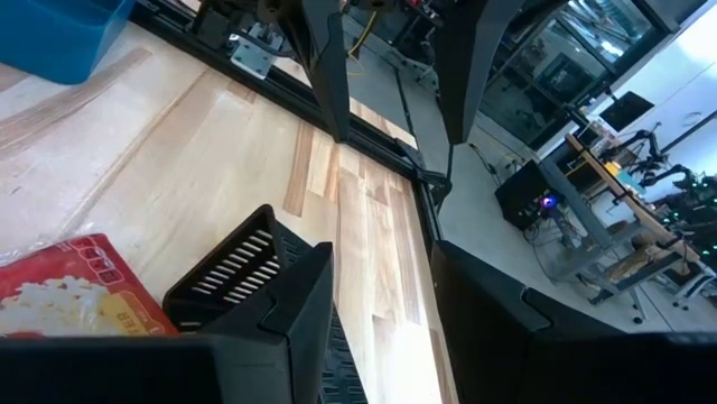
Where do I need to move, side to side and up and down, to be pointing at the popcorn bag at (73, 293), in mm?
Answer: Left 170 mm / down 64 mm
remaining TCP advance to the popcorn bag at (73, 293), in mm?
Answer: 75 mm
